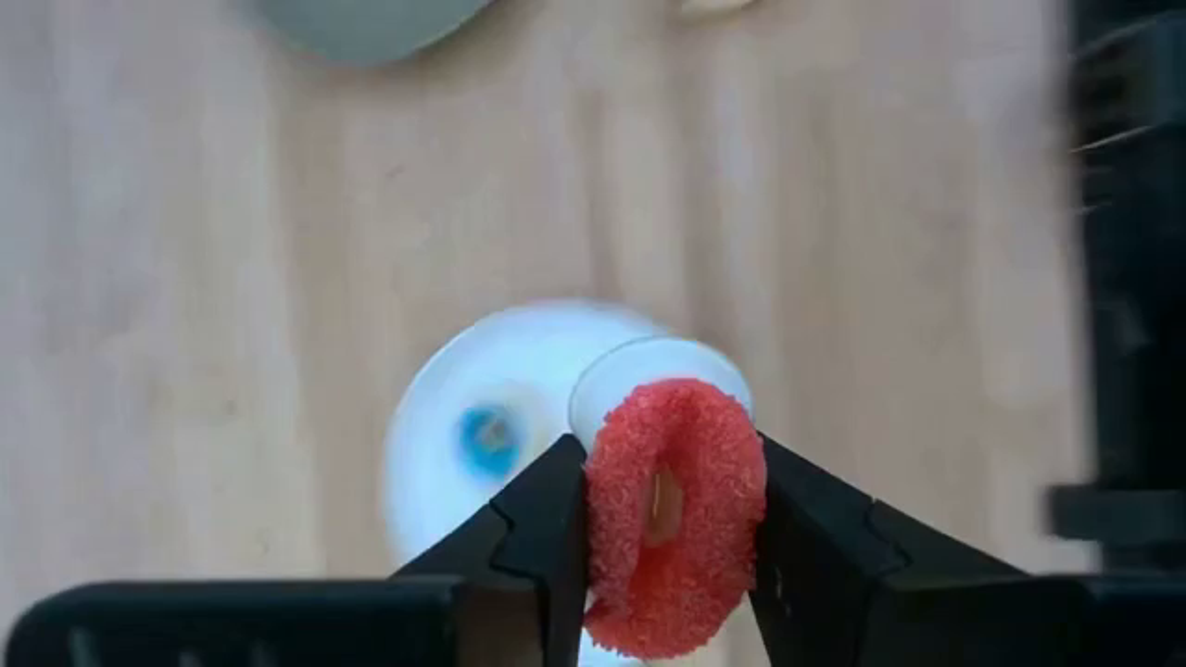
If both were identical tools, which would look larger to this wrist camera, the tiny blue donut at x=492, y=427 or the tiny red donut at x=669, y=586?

The tiny red donut.

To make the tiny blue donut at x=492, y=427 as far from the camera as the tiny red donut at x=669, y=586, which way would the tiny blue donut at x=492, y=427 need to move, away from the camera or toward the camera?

Toward the camera.

